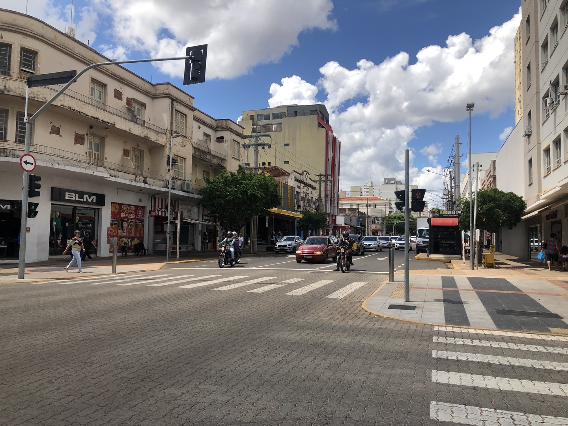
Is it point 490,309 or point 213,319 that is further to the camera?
point 490,309

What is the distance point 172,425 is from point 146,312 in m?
5.44

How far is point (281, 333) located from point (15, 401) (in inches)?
158

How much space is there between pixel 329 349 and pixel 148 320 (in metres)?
3.57

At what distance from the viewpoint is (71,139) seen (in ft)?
81.1

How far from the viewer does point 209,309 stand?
9242mm

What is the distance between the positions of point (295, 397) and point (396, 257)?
3077 centimetres

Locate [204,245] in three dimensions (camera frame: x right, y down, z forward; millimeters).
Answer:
(-7118, 2935, 38125)

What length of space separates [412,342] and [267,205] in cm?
2767

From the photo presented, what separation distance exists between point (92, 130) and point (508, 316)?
82.2ft

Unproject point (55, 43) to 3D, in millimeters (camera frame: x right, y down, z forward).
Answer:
(-12193, -9000, 22781)

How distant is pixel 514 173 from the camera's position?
1286 inches

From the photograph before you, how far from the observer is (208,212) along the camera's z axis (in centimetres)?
3734

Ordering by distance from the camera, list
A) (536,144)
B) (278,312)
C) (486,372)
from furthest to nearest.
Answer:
(536,144) → (278,312) → (486,372)

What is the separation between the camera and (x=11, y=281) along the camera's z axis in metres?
14.5

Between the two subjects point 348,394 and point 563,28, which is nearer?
point 348,394

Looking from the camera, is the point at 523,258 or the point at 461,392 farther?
the point at 523,258

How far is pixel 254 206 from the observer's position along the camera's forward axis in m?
31.8

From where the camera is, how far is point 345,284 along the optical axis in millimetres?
14711

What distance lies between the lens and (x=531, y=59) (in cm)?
2647

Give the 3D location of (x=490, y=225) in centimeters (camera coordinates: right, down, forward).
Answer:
(1090, 68, 2255)

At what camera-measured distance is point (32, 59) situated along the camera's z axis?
22.0 meters

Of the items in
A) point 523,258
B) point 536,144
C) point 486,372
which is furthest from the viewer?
point 523,258
